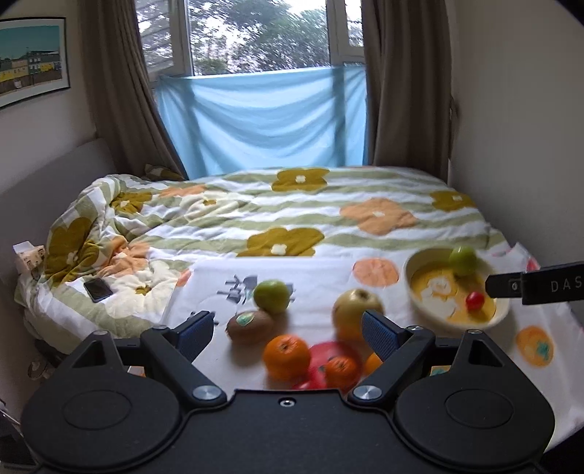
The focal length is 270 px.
### Would you say the surface at column 191, row 373 lies more than 100 mm from where the camera is? True or false?
false

### Would you say the surface at column 521, row 254 lies more than 1000 mm from where the camera is? True or false?
false

### Would you say the surface at column 265, row 121 lies more than 3000 mm from where the camera is? True or false?
false

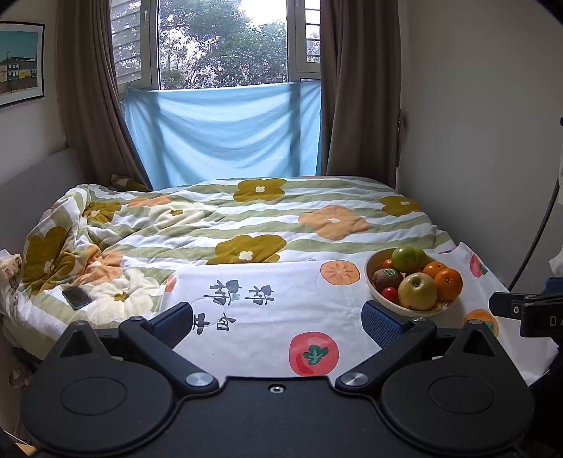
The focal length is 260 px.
### Would you say the surface at column 391, row 211 lies more than 470 mm from where the camera is? True or false?
true

### Would you say the surface at column 358, row 281 lies more than 1100 mm from where the camera is? True or false?
false

### Would you say the surface at column 318, row 242 lies more than 1400 mm from where the camera is? True or false?
false

